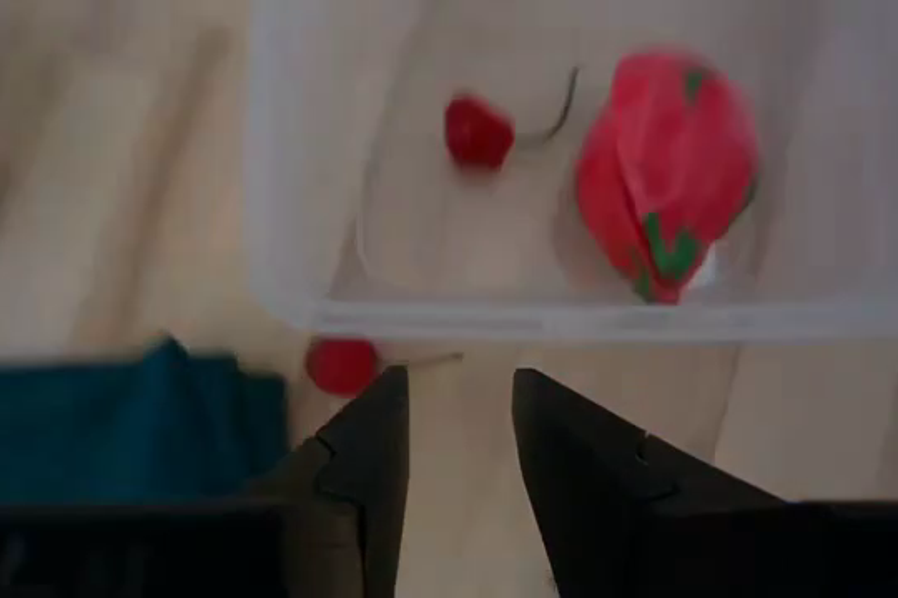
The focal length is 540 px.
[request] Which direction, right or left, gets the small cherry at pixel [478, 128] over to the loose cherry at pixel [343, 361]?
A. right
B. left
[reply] B. left
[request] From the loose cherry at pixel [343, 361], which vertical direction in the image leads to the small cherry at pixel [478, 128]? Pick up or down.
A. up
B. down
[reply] A. up
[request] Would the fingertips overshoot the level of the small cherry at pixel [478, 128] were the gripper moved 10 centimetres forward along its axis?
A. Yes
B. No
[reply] A. Yes
